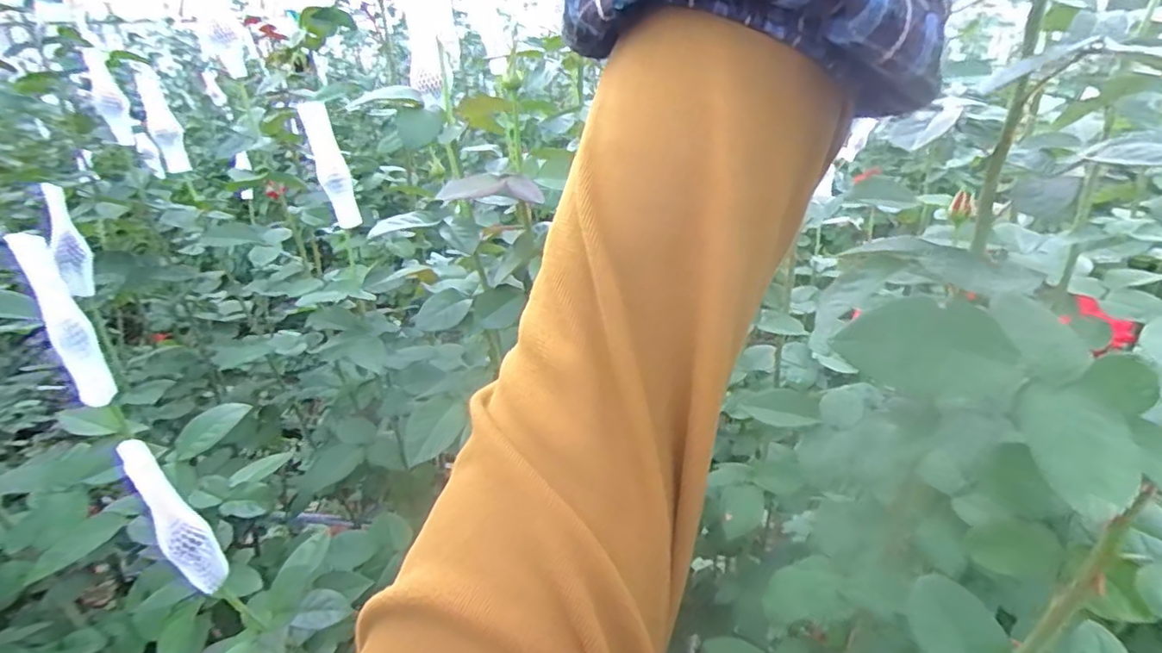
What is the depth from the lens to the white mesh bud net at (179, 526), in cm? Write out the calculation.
Edges: (115, 449), (222, 585)
True size across the view: about 7.6 cm
Apparent size = sqrt((222 - 115)^2 + (585 - 449)^2) = 173 px
Focal length: about 590 px
Distance = focal length * true size / apparent size = 590 * 7.6 / 173 = 25.9 cm
